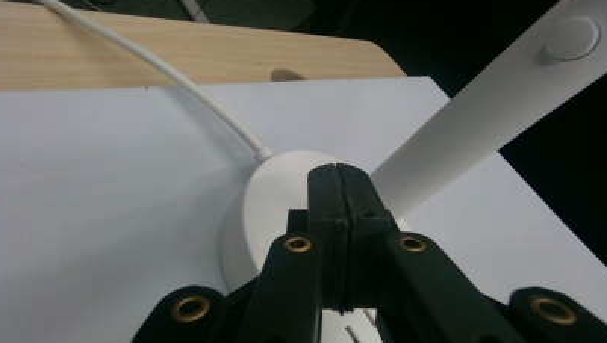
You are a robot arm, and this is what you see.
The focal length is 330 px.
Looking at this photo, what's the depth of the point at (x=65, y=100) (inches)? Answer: 6 in
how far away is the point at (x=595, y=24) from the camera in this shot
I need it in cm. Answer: 7 cm
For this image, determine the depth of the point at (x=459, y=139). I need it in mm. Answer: 103 mm
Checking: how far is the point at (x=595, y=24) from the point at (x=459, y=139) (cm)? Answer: 4 cm
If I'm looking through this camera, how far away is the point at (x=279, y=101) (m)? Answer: 0.25 m
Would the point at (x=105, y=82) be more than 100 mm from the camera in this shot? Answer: Yes
